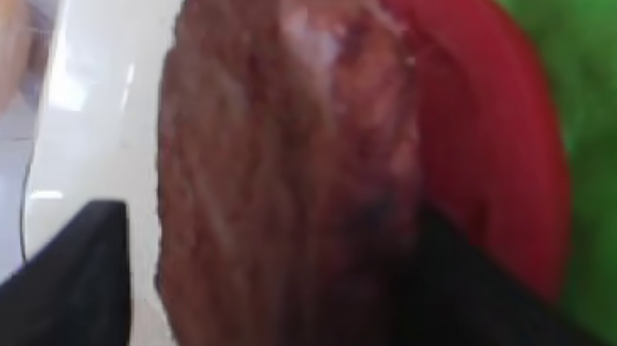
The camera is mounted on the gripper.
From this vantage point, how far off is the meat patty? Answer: 10.3cm
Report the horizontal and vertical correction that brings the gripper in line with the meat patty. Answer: right 0.4cm, then up 2.4cm
